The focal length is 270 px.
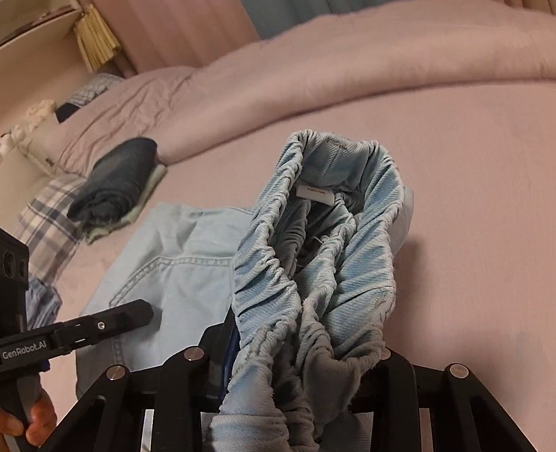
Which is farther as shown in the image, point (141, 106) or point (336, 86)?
point (141, 106)

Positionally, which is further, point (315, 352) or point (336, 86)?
point (336, 86)

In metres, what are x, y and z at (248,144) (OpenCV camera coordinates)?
(-0.053, -0.144, 0.455)

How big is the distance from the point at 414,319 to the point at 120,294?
20.0 cm

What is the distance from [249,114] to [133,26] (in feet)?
3.86

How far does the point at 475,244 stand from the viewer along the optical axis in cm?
16.1

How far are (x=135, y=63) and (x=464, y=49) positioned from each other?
147.3cm

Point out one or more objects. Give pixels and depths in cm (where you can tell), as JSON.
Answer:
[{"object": "dark folded garment", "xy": [118, 179], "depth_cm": 46.2}, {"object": "gathered elastic waistband", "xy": [331, 266]}, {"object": "plaid pillow", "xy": [48, 231]}]

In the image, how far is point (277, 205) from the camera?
0.316ft

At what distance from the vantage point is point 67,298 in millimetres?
397

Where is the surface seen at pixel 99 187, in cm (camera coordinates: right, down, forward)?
(-36.5, -8.1, 45.3)

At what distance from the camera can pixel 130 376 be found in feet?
0.21

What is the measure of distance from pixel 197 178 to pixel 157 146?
0.20 meters

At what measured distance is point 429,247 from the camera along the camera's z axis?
0.585ft

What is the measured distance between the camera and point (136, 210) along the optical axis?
1.560 feet

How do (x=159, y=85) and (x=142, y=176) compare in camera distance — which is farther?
(x=159, y=85)

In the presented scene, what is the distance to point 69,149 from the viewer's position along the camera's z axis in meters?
0.68

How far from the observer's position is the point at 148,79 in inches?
36.37
